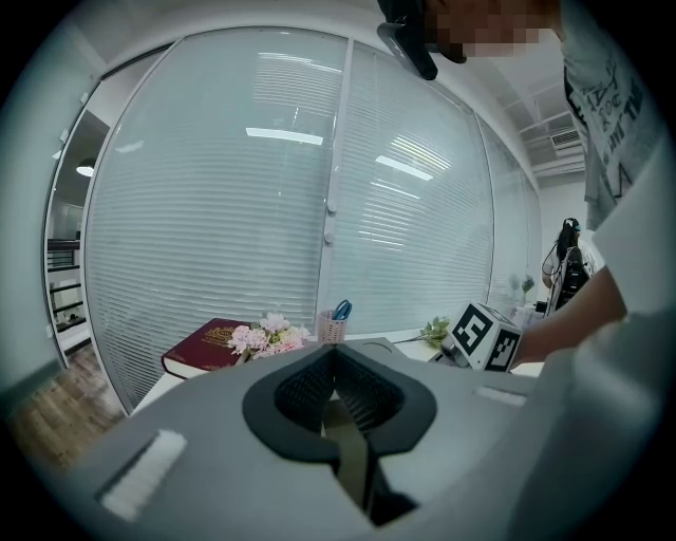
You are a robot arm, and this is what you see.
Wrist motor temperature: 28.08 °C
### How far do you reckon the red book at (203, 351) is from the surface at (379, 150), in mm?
849 millimeters

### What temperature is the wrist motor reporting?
28.08 °C

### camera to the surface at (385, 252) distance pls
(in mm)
589 millimeters

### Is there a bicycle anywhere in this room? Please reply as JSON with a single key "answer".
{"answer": "no"}

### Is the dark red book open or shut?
Shut

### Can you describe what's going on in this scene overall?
A gripper faces a white table holding a dark red book, pink flowers, a holder with blue-handled scissors and some greenery, with large glass panels and blinds behind. On the right, a person in a light printed top reaches toward the table near a cube with black-and-white markers. Another person or dark gear can be seen in the background.

